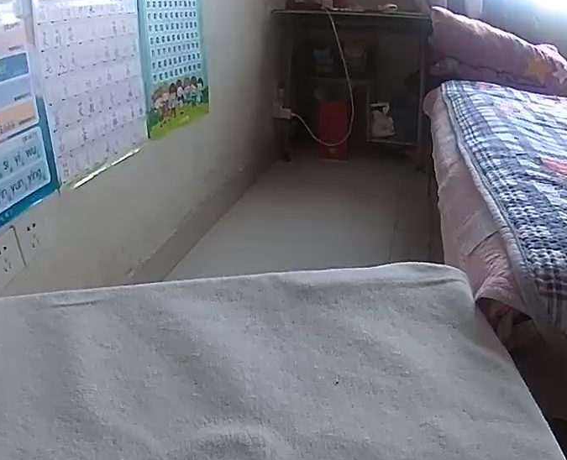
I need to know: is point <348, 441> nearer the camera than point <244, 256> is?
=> yes
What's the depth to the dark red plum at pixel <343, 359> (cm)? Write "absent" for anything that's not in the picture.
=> absent
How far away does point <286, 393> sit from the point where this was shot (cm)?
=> 33.8
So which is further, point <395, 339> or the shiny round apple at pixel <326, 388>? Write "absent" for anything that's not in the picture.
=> absent
